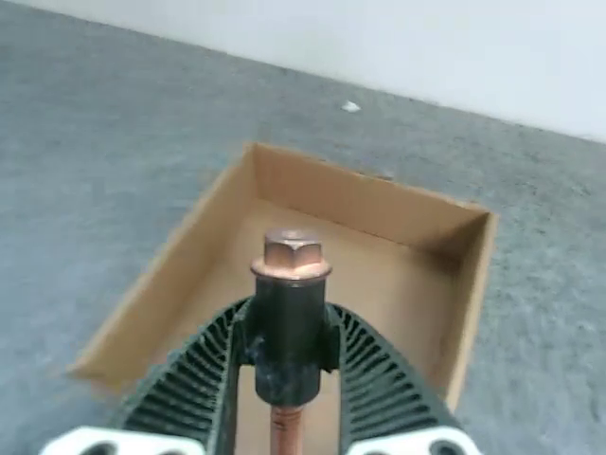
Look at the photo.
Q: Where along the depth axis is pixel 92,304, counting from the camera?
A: 10.0 inches
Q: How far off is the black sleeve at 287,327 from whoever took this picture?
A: 4.3 inches
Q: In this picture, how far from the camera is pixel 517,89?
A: 13.0 inches
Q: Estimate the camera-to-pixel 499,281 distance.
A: 10.2 inches
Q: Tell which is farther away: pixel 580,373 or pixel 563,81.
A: pixel 563,81
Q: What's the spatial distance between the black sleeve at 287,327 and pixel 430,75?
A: 11.8 inches
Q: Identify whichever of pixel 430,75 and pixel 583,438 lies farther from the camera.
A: pixel 430,75
